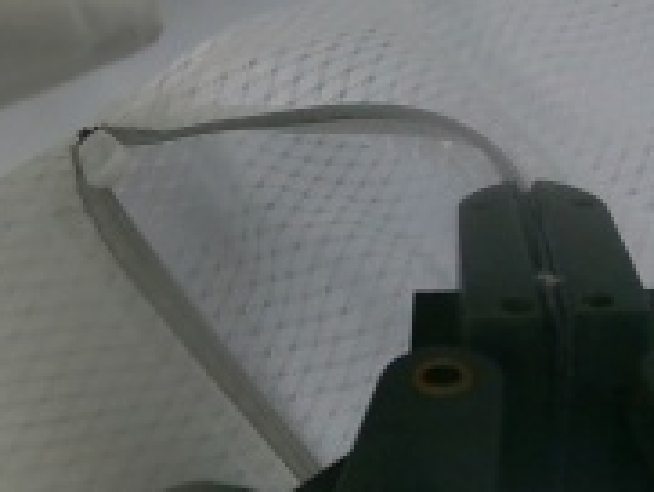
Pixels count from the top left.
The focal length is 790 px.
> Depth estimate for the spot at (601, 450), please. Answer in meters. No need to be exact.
That's 0.08 meters.
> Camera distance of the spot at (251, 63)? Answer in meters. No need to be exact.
Roughly 0.26 meters from the viewpoint.
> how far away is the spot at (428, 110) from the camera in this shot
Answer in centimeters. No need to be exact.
Approximately 23 centimeters.
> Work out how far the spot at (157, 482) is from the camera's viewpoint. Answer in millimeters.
205 millimeters or so.
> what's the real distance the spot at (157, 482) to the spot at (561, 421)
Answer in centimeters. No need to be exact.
Best guess: 15 centimeters.
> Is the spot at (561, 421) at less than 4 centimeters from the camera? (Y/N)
N
